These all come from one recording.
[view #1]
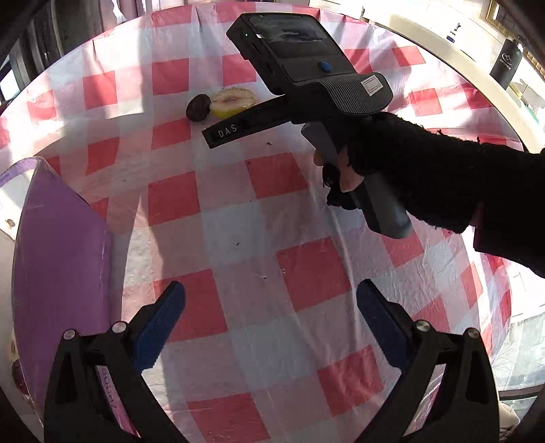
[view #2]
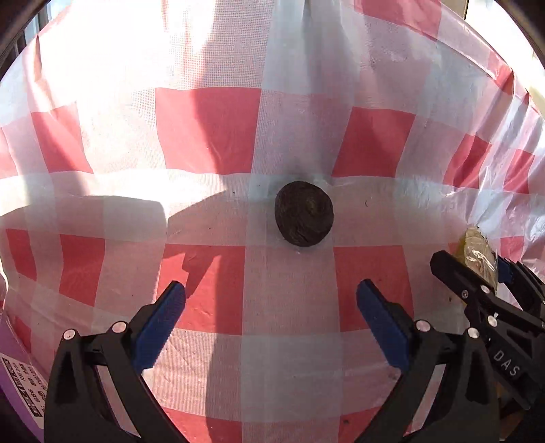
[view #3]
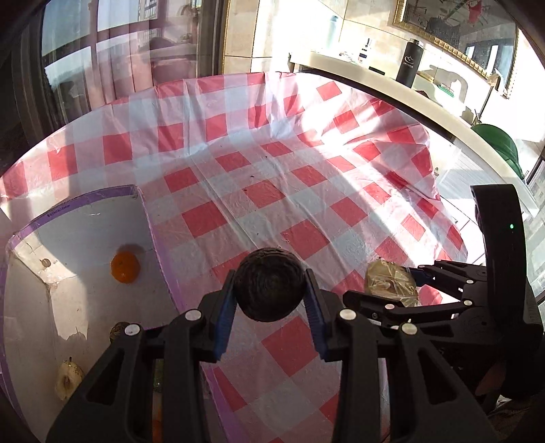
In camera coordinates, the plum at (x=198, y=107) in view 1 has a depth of 0.235m.
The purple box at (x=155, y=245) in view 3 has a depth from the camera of 0.144m.
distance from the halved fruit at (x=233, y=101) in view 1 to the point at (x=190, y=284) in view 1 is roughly 0.225m
